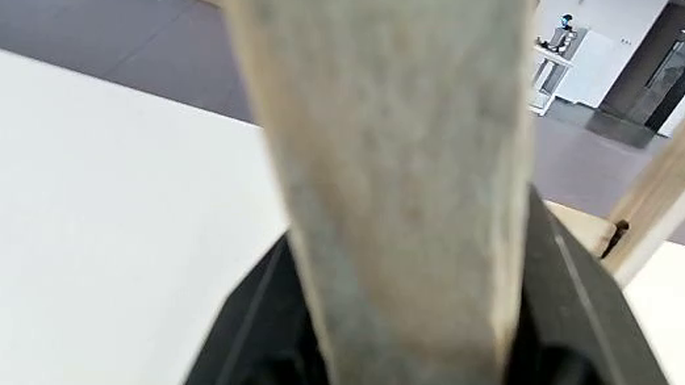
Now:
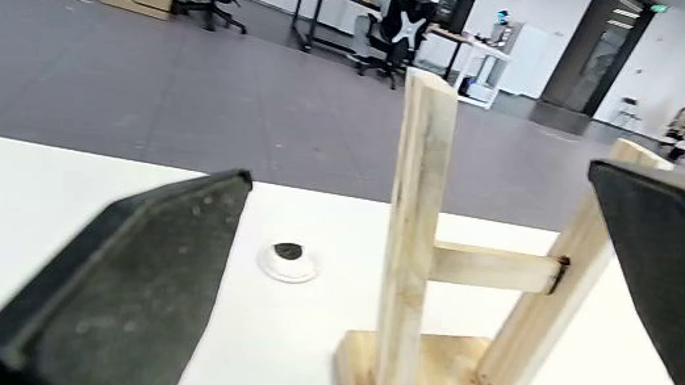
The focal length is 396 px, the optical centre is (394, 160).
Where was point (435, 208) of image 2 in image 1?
moved
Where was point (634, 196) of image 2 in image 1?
on the gripper
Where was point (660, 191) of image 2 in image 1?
on the gripper
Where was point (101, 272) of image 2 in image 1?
on the gripper
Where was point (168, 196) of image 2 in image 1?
on the gripper
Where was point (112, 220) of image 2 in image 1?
on the gripper
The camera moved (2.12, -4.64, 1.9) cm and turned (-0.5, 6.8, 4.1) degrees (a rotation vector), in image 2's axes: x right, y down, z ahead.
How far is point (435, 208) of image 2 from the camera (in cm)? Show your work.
In image 1: it moved, so can't triangulate
Depth by eye ≈ 19.3 cm
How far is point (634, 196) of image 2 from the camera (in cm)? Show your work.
In image 1: it moves with the camera, so can't triangulate
Depth by eye ≈ 7.8 cm
